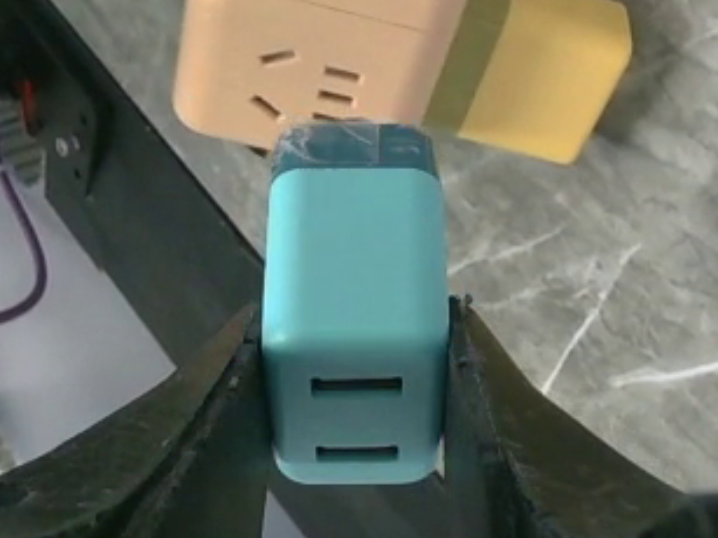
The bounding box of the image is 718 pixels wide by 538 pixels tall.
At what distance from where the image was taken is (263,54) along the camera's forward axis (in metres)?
0.19

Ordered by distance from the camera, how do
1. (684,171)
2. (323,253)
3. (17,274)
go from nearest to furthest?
(323,253)
(684,171)
(17,274)

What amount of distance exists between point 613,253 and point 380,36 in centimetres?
10.8

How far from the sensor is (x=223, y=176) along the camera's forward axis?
403 mm

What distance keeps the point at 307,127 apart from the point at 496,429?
0.07 m

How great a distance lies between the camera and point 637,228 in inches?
9.88

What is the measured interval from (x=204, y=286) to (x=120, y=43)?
0.12 meters

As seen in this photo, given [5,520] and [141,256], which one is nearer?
[5,520]

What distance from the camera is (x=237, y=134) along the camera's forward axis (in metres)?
0.21

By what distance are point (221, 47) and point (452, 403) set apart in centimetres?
10.4

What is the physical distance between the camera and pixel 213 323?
0.45 m

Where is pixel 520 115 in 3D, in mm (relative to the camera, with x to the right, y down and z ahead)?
(40, -38, 226)

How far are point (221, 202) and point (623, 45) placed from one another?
0.24 m

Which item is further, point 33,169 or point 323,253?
point 33,169

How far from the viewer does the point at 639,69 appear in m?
0.23

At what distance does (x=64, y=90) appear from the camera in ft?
1.54

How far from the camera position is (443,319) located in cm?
12.6

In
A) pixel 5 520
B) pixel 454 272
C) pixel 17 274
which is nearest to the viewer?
pixel 5 520

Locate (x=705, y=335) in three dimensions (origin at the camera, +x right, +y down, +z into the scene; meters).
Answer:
(0.094, 0.018, 0.248)

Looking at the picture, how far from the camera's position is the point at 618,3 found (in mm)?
222

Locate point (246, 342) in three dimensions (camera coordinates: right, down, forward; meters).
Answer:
(-0.015, 0.009, 0.122)

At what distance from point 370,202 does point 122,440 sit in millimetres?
59
